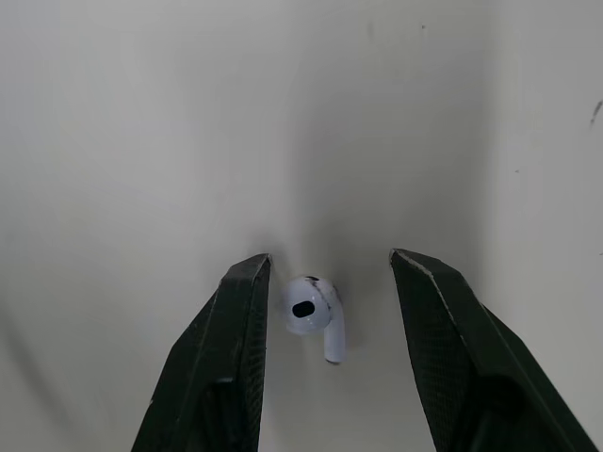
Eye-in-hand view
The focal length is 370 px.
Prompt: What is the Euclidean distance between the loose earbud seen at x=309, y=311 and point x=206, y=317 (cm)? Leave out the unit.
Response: 4

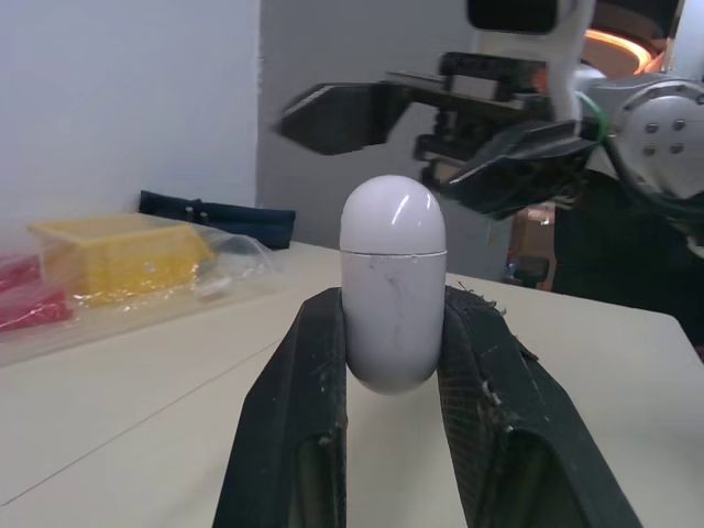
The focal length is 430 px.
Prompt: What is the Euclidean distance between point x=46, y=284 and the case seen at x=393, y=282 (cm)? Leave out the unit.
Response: 49

